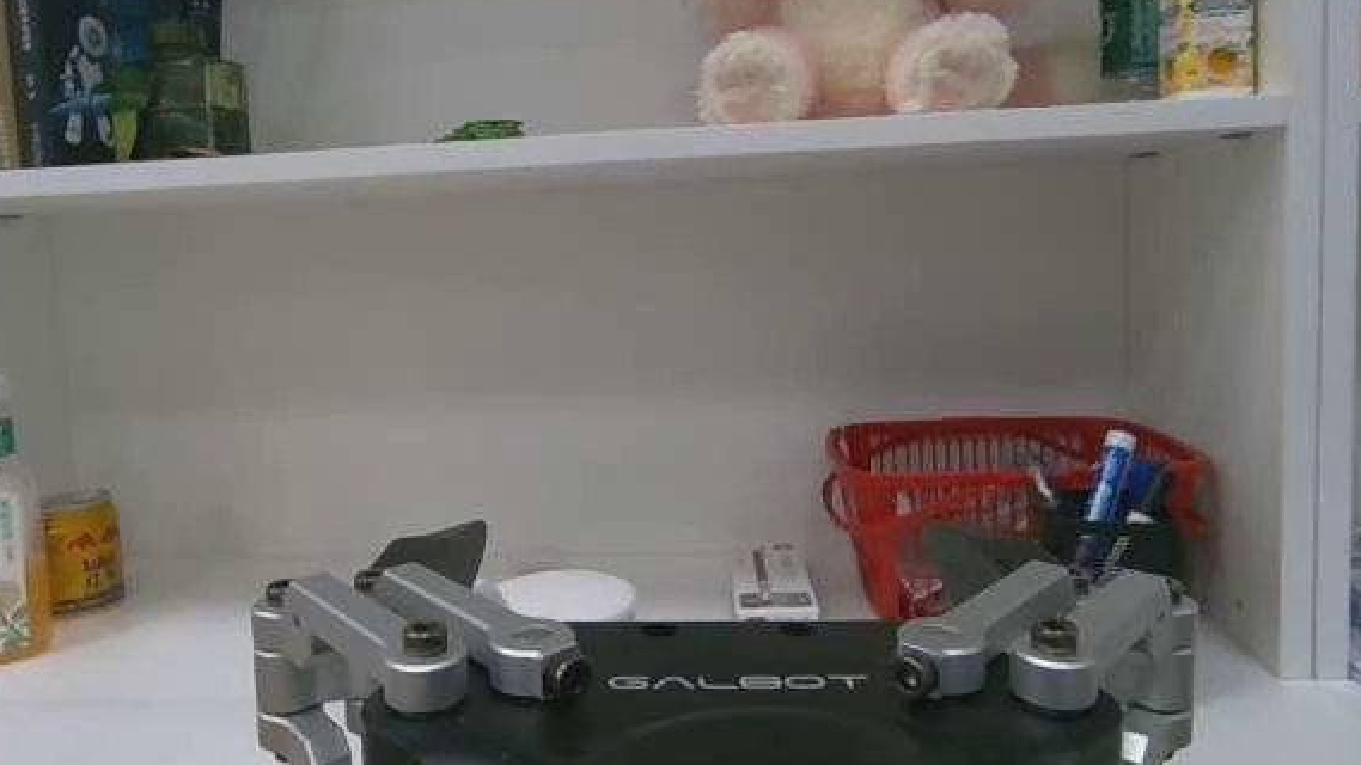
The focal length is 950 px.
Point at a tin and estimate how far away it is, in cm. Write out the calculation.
Position in the image: (77, 548)
Endpoints: (77, 493), (91, 607)
Size in pixels = √((91 − 77)² + (607 − 493)²) = 115 px
Actual size ≈ 9.2 cm
Distance = focal length × actual size / size in pixels = 950 × 9.2 / 115 = 76.0 cm
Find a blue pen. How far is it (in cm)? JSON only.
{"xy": [1106, 469], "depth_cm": 58.4}
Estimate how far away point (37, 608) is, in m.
0.681
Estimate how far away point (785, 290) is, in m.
0.806
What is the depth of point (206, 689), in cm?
61.9
